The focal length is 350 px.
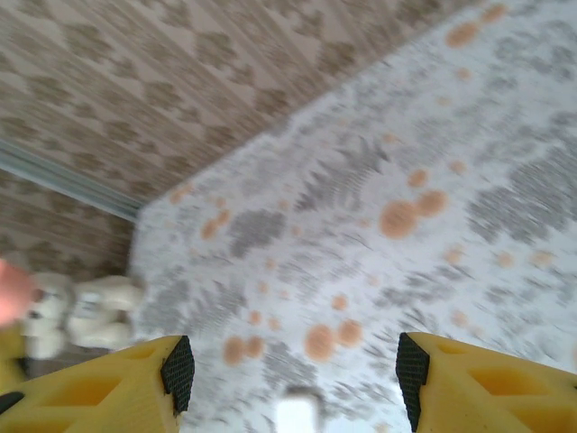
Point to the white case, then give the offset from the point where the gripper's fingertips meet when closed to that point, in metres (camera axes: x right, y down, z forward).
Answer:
[297, 416], offset (0.006, 0.180, 0.284)

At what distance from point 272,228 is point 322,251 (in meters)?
0.108

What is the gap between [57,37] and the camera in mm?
532

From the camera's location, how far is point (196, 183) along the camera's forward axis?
750mm

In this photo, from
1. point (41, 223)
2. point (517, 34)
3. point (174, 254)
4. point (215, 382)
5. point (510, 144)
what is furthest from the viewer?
point (41, 223)

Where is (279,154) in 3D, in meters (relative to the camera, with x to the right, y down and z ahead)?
(-0.021, -0.106, 0.609)

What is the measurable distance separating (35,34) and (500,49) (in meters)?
0.651

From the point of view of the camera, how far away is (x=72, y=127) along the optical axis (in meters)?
0.690

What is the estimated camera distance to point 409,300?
1.214ft

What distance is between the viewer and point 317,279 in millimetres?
456

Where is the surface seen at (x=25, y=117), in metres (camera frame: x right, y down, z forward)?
(-0.507, -0.188, 0.665)

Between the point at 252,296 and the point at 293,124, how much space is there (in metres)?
0.302

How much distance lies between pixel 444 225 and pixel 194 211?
1.619ft

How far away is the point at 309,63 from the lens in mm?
584

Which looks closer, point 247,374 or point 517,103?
point 517,103

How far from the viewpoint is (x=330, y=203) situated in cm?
49.2

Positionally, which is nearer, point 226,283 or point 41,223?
point 226,283

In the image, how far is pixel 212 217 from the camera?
0.662 m
